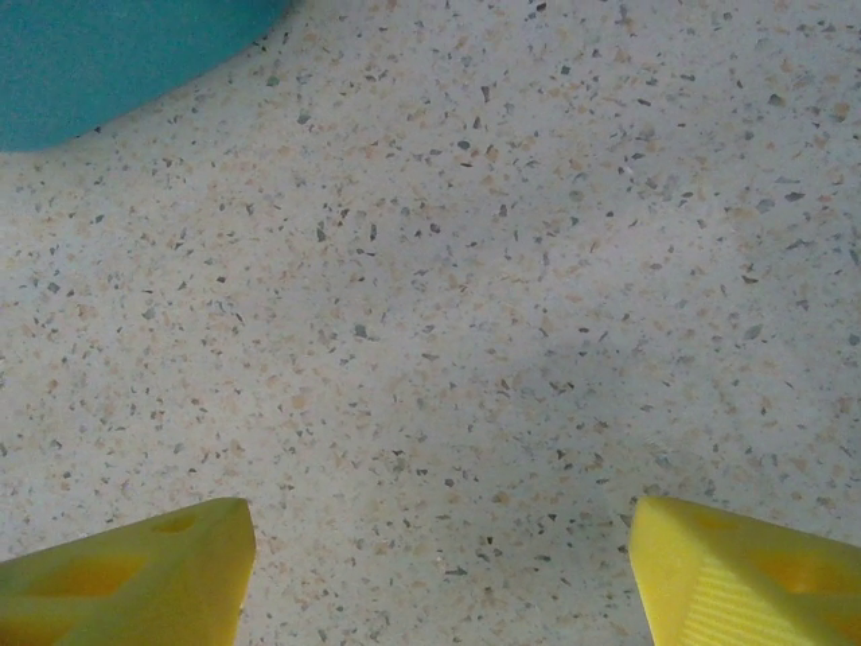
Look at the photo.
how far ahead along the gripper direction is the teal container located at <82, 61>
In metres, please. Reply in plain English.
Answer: Moving straight along its axis, the tool tip reaches the level of the teal container located at <82, 61> after 0.08m.
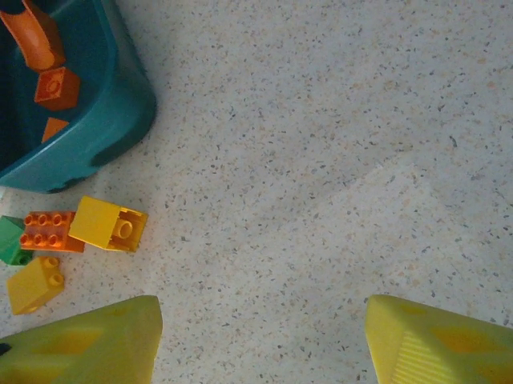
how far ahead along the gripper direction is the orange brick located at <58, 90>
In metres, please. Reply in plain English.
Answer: Moving straight along its axis, the tool tip reaches the level of the orange brick located at <58, 90> after 0.24m.
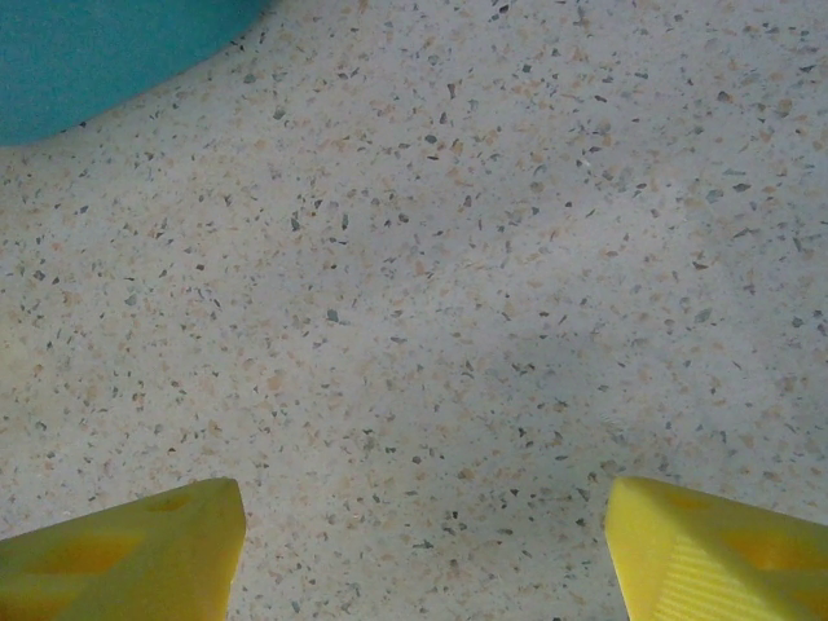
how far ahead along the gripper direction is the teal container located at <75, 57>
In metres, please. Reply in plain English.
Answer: Moving straight along its axis, the tool tip reaches the level of the teal container located at <75, 57> after 0.09m.
